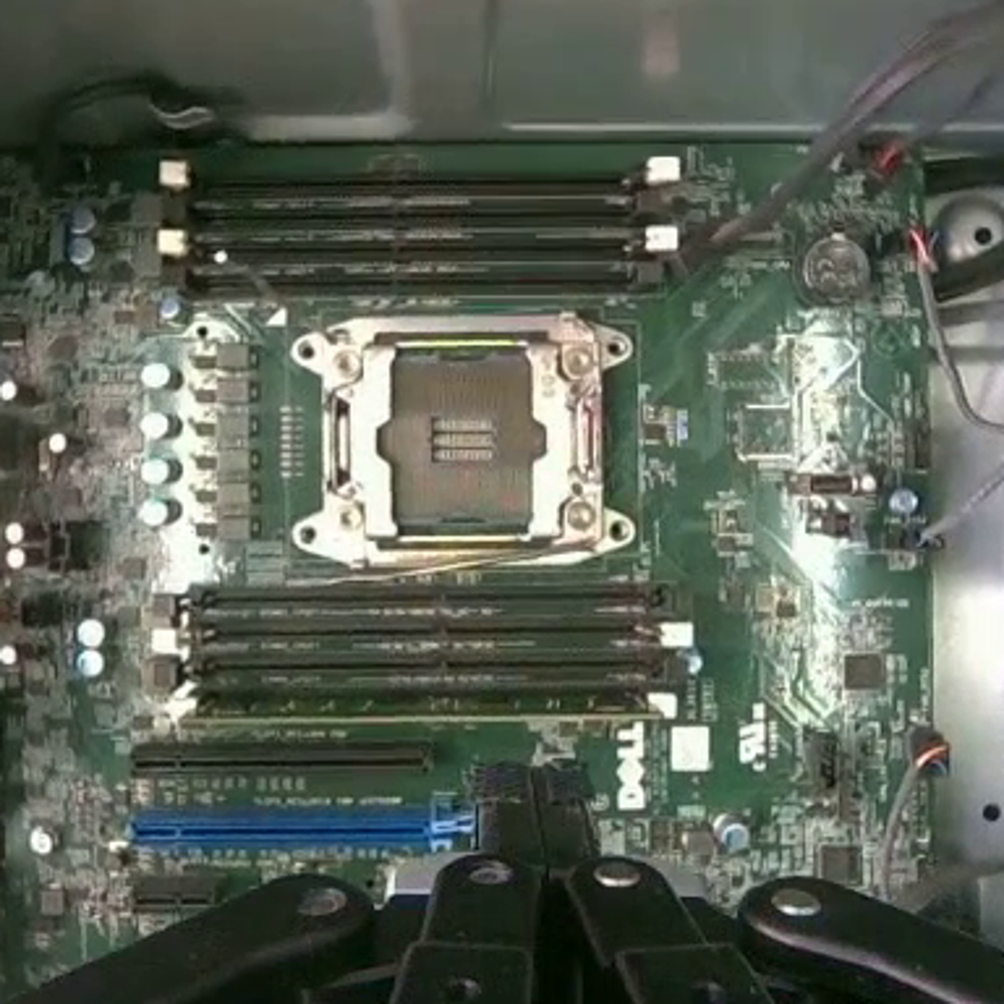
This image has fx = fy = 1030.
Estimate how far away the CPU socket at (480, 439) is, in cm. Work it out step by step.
Real size ≈ 8.3 cm
Opposite edges: (326, 442), (601, 438)
Apparent size = √((601 - 326)² + (442 - 438)²) = 275 px
Depth = focal length × real size / apparent size = 1030 × 8.3 / 275 = 31.1 cm
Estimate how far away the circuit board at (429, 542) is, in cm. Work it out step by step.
Real size ≈ 20.9 cm
Opposite edges: (416, 148), (440, 849)
Apparent size = √((440 - 416)² + (849 - 148)²) = 701 px
Depth = focal length × real size / apparent size = 1030 × 20.9 / 701 = 30.7 cm
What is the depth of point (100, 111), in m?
0.292
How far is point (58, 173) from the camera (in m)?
0.314
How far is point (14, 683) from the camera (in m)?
0.313
